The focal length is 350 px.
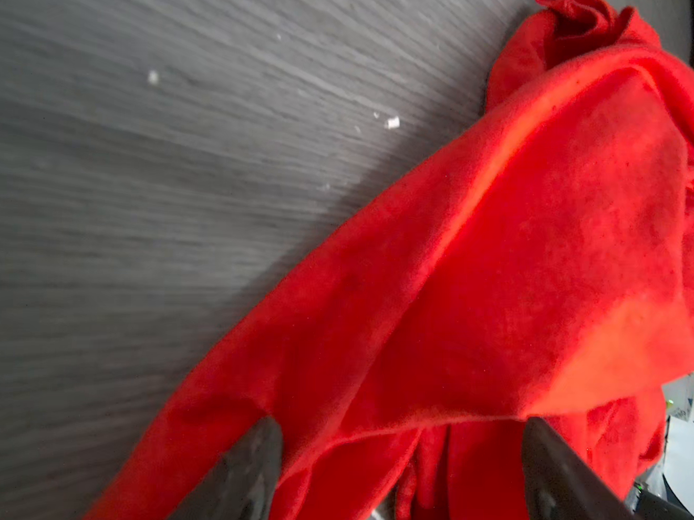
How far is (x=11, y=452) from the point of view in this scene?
3.17 inches

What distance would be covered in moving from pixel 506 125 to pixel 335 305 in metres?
0.08

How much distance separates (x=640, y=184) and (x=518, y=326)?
0.07 m

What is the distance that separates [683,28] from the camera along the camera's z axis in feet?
1.21

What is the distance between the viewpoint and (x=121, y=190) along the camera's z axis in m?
0.08

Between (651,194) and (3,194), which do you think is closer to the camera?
(3,194)

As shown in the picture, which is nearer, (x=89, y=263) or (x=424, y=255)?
(x=89, y=263)

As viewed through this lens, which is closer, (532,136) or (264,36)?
(264,36)

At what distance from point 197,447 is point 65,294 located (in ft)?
0.14

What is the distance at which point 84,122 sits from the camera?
0.08 m

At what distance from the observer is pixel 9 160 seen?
7.3 cm

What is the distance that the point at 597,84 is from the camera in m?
0.12

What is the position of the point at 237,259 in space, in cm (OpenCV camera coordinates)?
(-2.8, 0.0, 9.9)

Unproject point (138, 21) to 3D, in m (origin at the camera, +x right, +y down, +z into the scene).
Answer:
(-0.044, -0.048, 0.079)

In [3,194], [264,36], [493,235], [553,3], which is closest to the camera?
[3,194]

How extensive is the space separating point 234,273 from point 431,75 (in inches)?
3.83

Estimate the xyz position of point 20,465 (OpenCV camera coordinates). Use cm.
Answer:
(-6.3, 3.7, 8.1)

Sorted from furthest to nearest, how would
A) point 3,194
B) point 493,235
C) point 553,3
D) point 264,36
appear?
point 553,3, point 493,235, point 264,36, point 3,194

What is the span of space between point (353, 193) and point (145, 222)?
5.8 cm

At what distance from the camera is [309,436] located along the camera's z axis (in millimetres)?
102

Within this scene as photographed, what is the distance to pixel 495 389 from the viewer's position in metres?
0.11

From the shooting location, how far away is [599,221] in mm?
111

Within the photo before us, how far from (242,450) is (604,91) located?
166 mm
